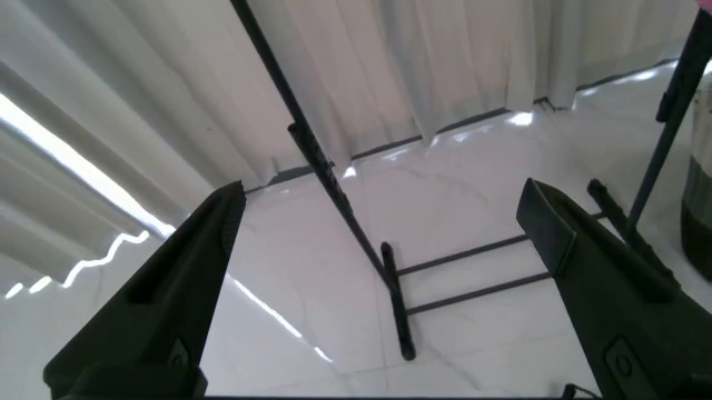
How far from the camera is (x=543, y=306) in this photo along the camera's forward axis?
101.7cm

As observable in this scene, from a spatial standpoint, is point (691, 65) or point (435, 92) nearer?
point (691, 65)

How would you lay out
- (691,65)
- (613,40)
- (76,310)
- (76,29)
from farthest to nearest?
(76,310) → (613,40) → (76,29) → (691,65)

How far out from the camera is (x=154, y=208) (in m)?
1.589

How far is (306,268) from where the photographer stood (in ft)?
4.506

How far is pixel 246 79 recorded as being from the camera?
132.1 centimetres

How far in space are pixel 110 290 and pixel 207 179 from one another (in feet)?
2.326

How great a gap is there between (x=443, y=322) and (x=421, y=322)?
0.067 meters

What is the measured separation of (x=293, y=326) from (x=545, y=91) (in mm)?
1313

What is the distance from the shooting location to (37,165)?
1341mm

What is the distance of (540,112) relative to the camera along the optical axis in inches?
57.41

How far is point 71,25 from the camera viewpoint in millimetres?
1054

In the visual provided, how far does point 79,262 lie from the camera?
1810mm

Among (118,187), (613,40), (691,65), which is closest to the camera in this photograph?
(691,65)

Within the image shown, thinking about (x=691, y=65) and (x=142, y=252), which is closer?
(x=691, y=65)

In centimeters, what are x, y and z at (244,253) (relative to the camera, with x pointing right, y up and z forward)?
(-46.0, -22.0, 152.1)

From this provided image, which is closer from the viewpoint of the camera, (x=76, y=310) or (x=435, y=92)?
(x=435, y=92)

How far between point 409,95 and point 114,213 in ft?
4.503

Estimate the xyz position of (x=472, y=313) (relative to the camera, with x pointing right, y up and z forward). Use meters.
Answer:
(0.352, -0.333, 1.068)

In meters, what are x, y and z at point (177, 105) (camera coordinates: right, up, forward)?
(-0.664, 0.366, 1.356)

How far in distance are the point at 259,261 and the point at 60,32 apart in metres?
0.969

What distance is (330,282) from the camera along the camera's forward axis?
4.253 feet

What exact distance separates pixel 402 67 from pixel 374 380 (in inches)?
41.84
